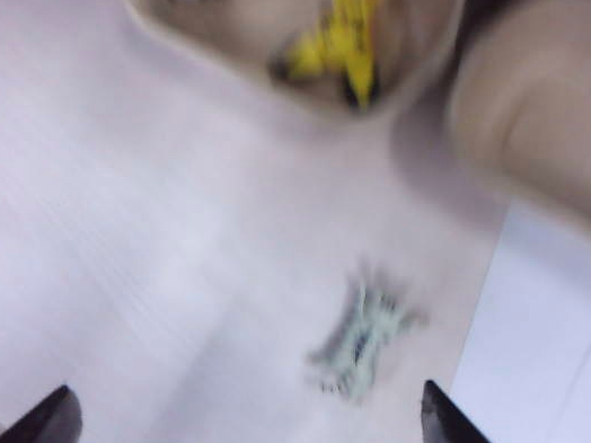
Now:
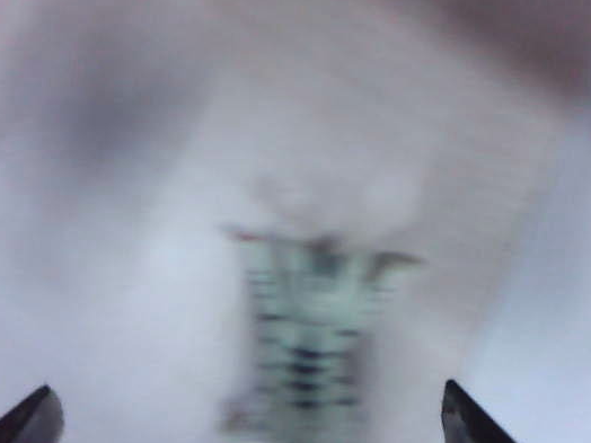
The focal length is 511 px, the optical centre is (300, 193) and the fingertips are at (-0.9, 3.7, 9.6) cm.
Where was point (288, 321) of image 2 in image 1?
[360, 325]
